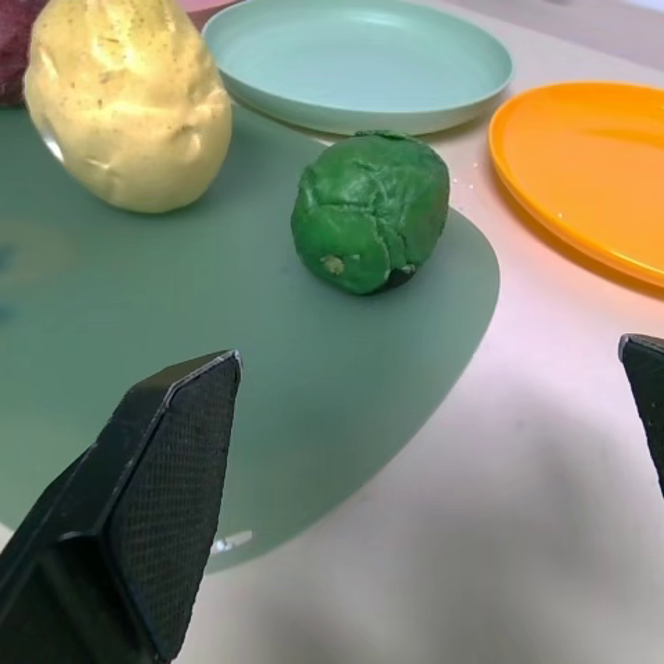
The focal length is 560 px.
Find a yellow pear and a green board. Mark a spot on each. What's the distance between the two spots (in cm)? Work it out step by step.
Yellow pear: at (127, 103), depth ≈ 18.5 cm
Green board: at (327, 386), depth ≈ 17.8 cm
Gap across the image ≈ 11.6 cm
Depth gap = 18.5 - 17.8 = 0.7 cm
Distance = √(gap across the image² + depth gap²) = √(11.6² + 0.7²) = 11.6 cm
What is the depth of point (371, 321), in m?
0.20
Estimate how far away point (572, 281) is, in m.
0.23
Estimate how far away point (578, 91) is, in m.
0.34
